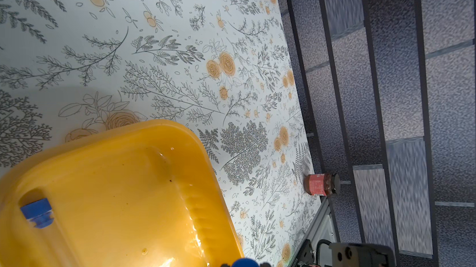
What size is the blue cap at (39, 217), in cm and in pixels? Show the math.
Actual span ≈ 2.0 cm
Edge pixels: (33, 202), (43, 227)
Span in pixels = √((43 − 33)² + (227 − 202)²) = 27 px
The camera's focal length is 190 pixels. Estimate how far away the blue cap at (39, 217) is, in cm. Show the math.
Depth = focal length × actual span ÷ span in pixels = 190 × 2.0 ÷ 27 = 14.1 cm
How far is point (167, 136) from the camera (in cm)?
21.2
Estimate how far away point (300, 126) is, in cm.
56.8
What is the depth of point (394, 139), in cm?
51.9
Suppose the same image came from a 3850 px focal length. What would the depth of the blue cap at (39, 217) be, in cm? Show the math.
Depth = focal length × actual span ÷ span in pixels = 3850 × 2.0 ÷ 27 = 285.2 cm
